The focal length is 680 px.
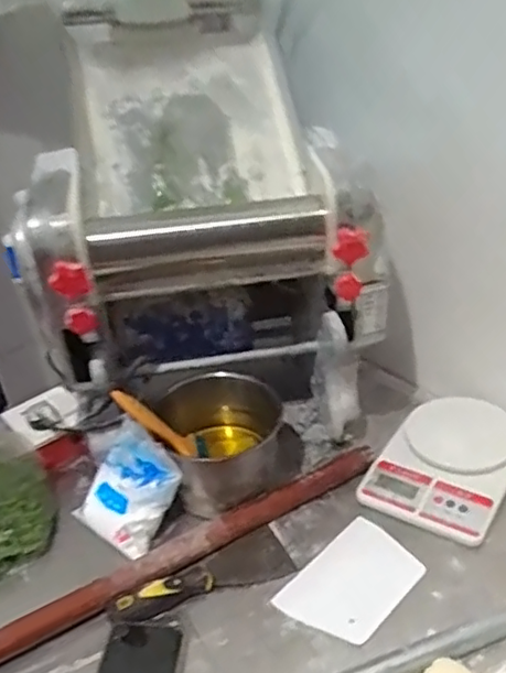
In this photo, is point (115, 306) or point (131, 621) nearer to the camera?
point (131, 621)

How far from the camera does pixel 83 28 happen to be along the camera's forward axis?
2.778 ft

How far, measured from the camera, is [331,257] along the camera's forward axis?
70.0 cm

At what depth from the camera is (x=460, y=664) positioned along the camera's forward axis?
1.921ft

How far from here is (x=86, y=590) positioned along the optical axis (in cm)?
67.5

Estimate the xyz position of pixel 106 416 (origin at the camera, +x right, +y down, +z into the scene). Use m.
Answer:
(-0.172, 0.095, 0.798)

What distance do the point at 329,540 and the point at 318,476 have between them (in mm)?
81

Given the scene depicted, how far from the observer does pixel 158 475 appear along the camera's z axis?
0.741 meters

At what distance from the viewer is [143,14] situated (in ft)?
2.925

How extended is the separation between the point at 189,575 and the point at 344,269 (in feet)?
1.173

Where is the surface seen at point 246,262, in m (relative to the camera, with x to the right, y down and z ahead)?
(-0.007, -0.079, 0.745)

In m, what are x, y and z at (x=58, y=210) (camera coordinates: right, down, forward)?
(-0.183, -0.117, 0.662)

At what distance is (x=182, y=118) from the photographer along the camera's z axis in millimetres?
844

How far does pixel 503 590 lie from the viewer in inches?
26.37

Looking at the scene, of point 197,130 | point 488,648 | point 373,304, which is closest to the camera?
point 488,648

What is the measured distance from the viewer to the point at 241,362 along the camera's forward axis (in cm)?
85.8

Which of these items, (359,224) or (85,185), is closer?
(359,224)

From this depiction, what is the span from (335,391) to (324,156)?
0.277 m

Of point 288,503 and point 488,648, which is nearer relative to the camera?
point 488,648

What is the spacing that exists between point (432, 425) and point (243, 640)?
1.187 ft

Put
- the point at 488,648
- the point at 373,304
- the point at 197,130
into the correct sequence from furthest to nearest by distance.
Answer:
1. the point at 197,130
2. the point at 373,304
3. the point at 488,648

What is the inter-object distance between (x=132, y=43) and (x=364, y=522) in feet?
2.160

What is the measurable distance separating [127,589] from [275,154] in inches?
19.86
